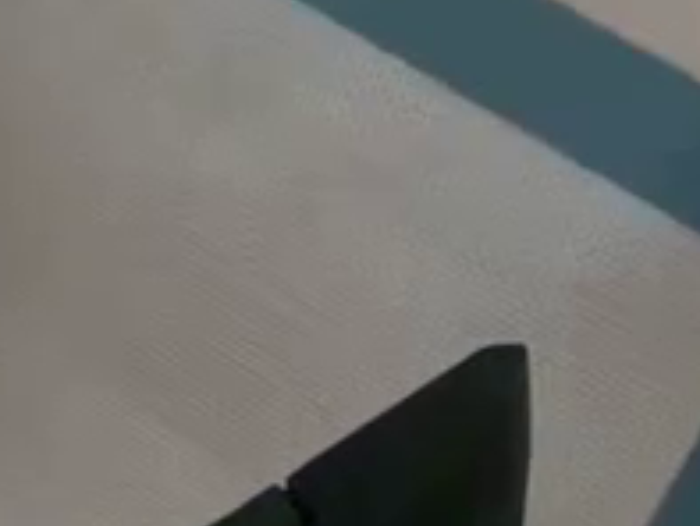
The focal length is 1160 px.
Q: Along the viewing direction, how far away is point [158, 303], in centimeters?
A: 25.1 cm
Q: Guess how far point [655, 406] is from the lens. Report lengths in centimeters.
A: 21.2 cm
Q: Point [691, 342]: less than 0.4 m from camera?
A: yes
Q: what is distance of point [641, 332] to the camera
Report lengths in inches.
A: 8.4 in
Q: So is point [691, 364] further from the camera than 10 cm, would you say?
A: yes
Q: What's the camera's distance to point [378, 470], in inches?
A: 3.1 in
